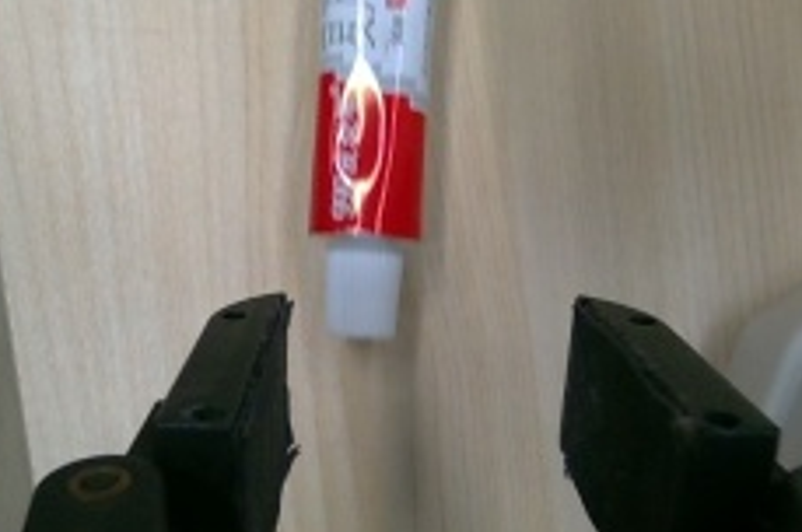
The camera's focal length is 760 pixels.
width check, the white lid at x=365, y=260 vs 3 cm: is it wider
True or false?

False.

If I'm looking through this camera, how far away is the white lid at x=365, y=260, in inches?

About 5.4 in.

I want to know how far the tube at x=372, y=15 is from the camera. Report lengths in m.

About 0.135 m.

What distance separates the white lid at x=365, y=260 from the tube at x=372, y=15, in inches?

About 1.7 in.

